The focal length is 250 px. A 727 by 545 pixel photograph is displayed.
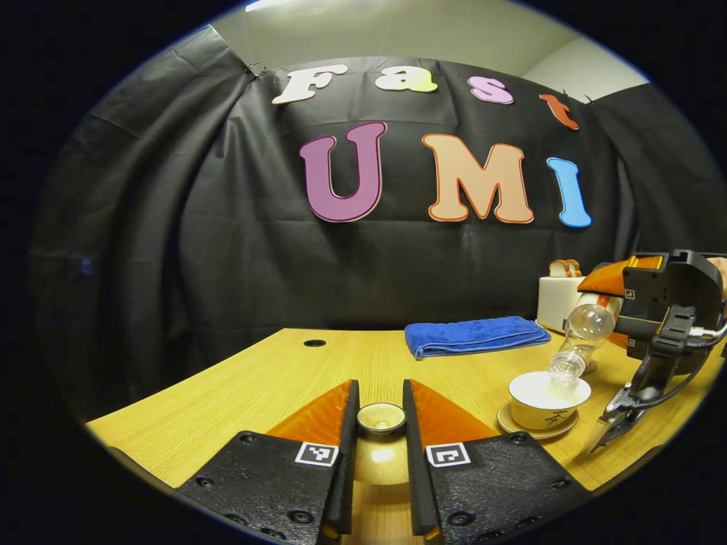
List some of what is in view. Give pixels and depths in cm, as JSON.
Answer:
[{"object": "table", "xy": [239, 393], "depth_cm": 26.4}, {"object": "teacup", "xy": [548, 400], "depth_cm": 13.5}]

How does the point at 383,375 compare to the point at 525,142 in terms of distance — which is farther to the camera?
the point at 525,142

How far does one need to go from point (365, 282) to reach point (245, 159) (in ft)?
1.910

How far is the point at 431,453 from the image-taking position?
0.059m

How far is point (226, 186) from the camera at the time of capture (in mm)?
589

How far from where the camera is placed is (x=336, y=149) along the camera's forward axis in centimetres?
65.0

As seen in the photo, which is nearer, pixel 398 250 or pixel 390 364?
pixel 390 364

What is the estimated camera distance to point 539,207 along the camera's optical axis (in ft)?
1.939

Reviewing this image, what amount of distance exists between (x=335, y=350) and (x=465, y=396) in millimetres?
311

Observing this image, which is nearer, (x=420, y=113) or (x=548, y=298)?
(x=548, y=298)

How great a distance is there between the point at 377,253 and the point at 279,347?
0.376m

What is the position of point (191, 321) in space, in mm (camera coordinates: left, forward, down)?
(473, 528, 146)

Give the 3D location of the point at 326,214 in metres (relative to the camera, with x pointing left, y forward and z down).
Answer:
(0.105, 0.660, -0.185)

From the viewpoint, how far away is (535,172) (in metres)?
0.586

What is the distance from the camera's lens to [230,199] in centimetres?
60.2

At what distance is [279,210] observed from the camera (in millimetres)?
665

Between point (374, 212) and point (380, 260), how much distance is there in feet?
0.508

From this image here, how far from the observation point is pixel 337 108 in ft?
2.160
